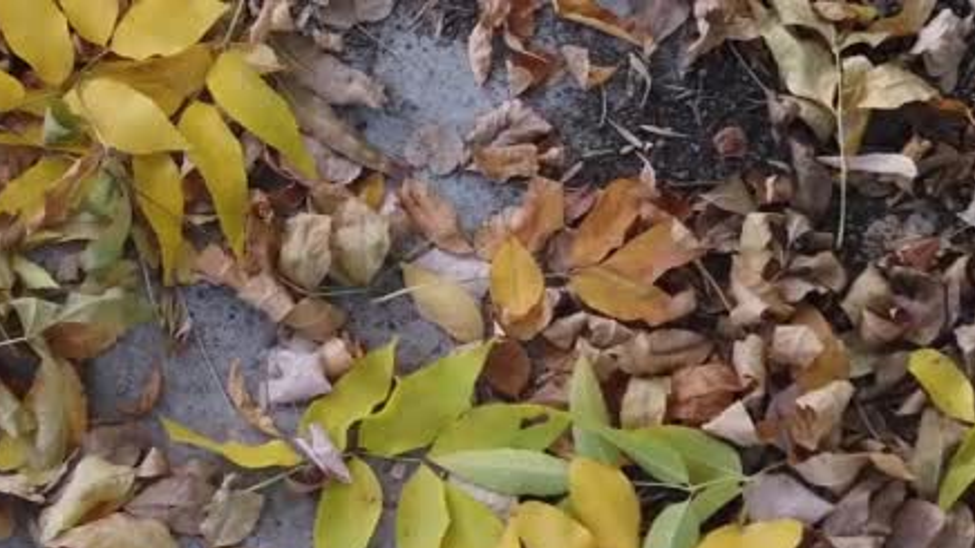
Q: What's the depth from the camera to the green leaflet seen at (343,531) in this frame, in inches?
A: 56.2
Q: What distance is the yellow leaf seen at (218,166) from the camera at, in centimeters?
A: 145.0
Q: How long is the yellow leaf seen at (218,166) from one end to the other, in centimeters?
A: 9.2
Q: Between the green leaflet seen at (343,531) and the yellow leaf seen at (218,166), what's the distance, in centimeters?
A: 22.5
